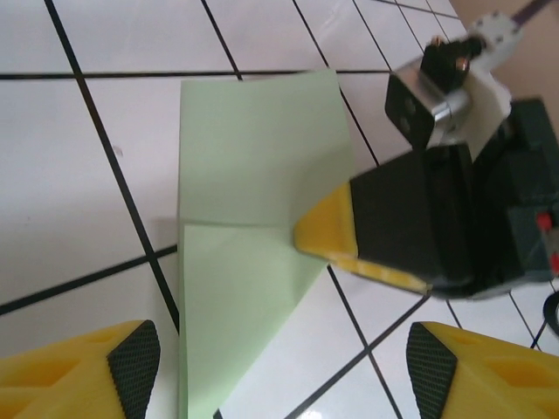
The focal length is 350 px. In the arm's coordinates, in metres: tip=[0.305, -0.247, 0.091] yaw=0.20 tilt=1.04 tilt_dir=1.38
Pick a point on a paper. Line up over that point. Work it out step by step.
Paper: at (253, 166)
Where the gripper would land: (183, 355)
Error right in the image ≈ 0.030 m
Error up in the image ≈ 0.110 m
Image right, in the arm's axes = (cos(yaw), sin(yaw)) = (cos(0.20), sin(0.20)) = (0.980, 0.199)
Image up, in the arm's axes = (-sin(yaw), cos(yaw)) = (-0.199, 0.980)
Move = error right × image right + error up × image up = 0.030 × (0.980, 0.199) + 0.110 × (-0.199, 0.980) = (0.008, 0.114) m
New position = tip + move = (0.305, -0.247) + (0.008, 0.114) = (0.313, -0.133) m
Distance to move = √(0.008² + 0.114²) = 0.114 m
Lined up to begin with (within 0.02 m)? 0.114 ≥ 0.02, so no
